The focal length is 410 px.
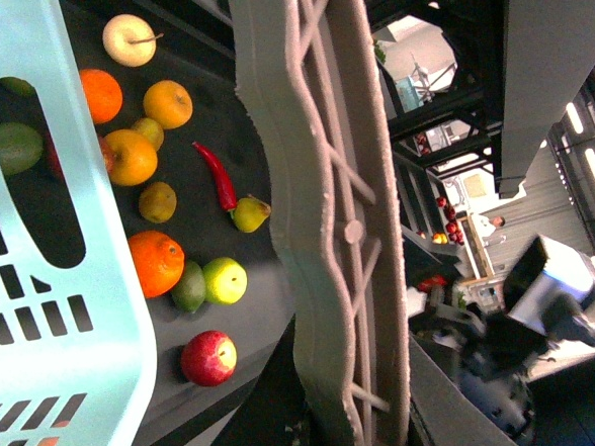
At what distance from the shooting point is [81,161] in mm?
209

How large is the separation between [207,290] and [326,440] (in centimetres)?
61.4

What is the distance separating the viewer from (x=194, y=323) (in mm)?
648

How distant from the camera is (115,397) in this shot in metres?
0.21

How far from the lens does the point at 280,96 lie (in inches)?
2.43

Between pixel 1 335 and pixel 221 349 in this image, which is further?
pixel 221 349

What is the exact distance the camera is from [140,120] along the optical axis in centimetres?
65.8

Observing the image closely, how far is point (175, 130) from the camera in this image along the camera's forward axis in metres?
0.75

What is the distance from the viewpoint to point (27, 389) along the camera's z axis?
0.23 metres

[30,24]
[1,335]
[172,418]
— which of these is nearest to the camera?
[30,24]

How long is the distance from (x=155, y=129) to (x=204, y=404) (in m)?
0.44

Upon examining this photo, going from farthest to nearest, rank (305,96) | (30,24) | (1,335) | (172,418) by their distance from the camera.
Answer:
(172,418)
(1,335)
(30,24)
(305,96)

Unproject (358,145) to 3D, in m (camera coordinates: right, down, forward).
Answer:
(0.010, -0.013, 0.066)

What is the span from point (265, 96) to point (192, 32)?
84.8cm

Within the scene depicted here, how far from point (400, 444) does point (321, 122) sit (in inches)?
2.13

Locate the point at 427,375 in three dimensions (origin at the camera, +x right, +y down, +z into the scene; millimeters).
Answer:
(23, 27, 71)

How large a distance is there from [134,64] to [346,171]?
2.353 feet

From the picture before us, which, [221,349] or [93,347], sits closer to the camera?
[93,347]

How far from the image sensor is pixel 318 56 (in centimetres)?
6.2

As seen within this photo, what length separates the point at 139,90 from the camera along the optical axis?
2.295ft

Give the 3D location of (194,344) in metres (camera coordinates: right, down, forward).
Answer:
(-0.150, 0.177, 0.591)

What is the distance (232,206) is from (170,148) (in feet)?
0.53

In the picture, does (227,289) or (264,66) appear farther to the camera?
(227,289)
